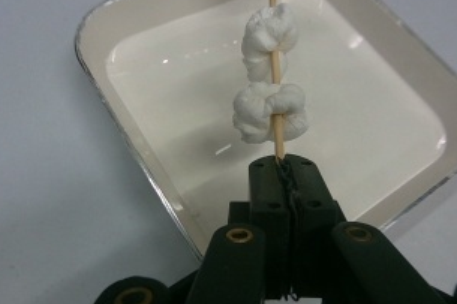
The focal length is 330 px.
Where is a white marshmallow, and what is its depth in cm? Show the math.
Pixel: (267, 99)
Edges: (233, 115), (304, 108)
Size in the image = √((304 − 233)² + (115 − 108)²) = 71 px
Actual size ≈ 2.0 cm
Distance = focal length × actual size / size in the image = 330 × 2.0 / 71 = 9.3 cm
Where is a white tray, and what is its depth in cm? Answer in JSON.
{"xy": [393, 138], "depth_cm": 16.1}
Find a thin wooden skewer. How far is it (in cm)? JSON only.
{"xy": [276, 74], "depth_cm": 9.8}
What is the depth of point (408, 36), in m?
0.168
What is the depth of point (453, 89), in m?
0.160
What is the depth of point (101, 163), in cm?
13.7
